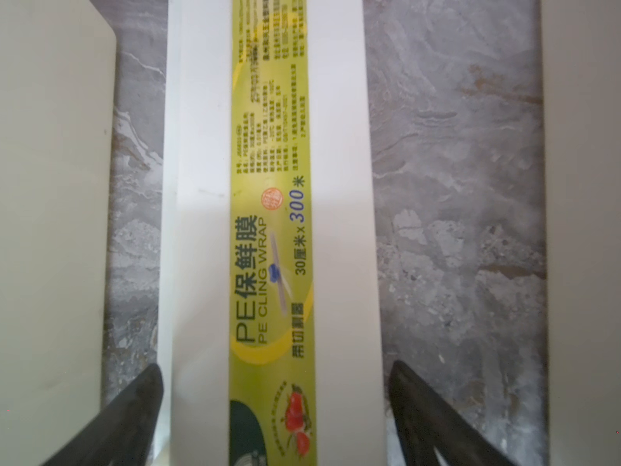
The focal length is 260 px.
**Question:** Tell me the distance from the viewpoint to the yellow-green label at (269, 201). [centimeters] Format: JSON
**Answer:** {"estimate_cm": 8.4}

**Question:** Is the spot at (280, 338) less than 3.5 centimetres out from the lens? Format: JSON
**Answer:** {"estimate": false}

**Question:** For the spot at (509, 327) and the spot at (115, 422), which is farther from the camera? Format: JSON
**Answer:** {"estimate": "spot at (509, 327)"}

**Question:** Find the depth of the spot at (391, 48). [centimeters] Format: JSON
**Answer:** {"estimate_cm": 13.4}

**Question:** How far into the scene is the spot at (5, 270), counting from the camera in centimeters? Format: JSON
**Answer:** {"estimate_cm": 7.7}

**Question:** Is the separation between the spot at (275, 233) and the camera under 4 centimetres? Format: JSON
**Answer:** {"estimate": false}

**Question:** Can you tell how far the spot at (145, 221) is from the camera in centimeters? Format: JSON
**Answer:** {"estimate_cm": 12.8}

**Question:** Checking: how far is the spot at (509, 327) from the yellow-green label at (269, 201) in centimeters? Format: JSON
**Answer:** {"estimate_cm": 11.5}

